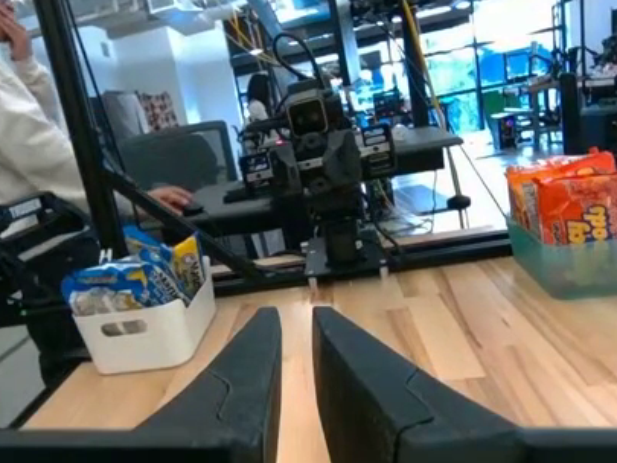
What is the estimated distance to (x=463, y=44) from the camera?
467.0 cm

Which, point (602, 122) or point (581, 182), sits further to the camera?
point (602, 122)

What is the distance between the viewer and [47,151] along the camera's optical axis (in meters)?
1.00

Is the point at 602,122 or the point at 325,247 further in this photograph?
the point at 602,122

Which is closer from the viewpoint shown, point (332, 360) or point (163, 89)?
point (332, 360)

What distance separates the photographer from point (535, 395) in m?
0.43

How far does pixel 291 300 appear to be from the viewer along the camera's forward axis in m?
0.72

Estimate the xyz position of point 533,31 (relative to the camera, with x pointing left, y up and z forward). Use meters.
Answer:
(-1.982, 1.777, 4.655)

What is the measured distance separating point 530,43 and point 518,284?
185.00 inches

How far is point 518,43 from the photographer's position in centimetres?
467.1

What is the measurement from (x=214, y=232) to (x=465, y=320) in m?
0.72

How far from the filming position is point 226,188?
5.024ft

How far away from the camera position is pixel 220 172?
1916 mm

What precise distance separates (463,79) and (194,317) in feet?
15.29

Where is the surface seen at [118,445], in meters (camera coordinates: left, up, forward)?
(0.013, -0.015, 0.033)

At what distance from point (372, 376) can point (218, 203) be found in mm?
1236

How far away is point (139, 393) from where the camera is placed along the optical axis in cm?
52.1

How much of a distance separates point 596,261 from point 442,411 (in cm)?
58.2

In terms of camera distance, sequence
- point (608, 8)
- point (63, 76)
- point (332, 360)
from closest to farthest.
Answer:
point (332, 360) → point (63, 76) → point (608, 8)

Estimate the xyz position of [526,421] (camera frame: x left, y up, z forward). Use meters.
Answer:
(-0.166, -0.146, 0.397)

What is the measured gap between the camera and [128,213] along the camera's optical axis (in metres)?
0.78

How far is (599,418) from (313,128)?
40.6cm

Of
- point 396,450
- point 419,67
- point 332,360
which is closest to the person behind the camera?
point 396,450
